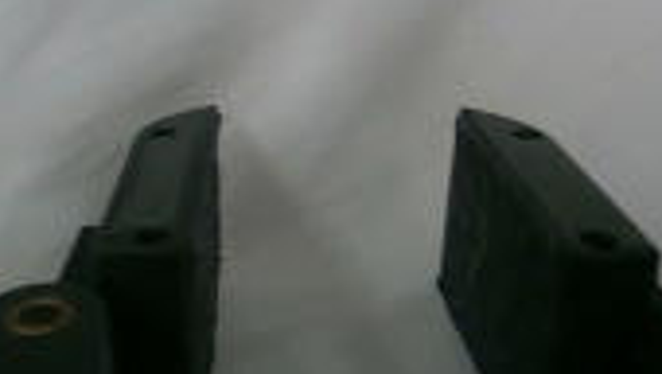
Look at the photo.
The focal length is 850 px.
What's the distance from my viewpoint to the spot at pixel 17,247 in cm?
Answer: 14.7 centimetres
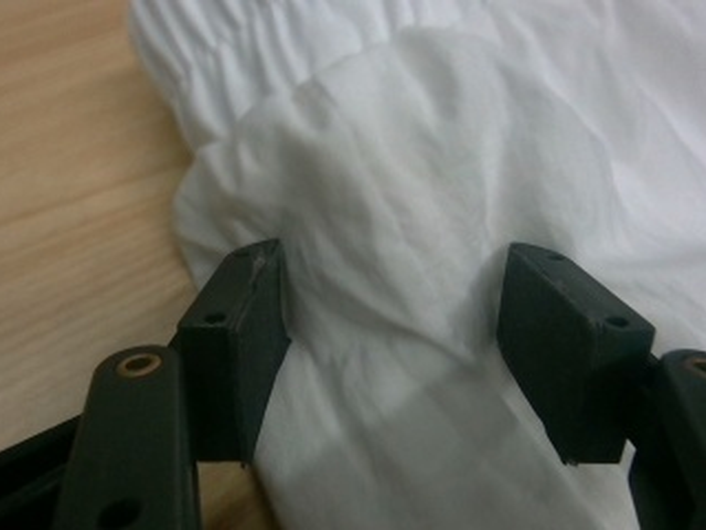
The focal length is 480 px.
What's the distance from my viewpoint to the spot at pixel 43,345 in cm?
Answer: 11.1 centimetres
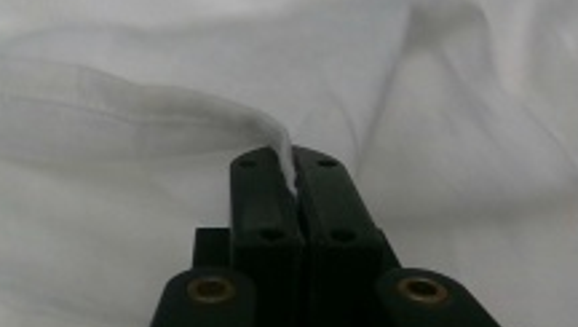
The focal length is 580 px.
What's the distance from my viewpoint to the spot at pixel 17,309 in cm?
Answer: 15.5 centimetres
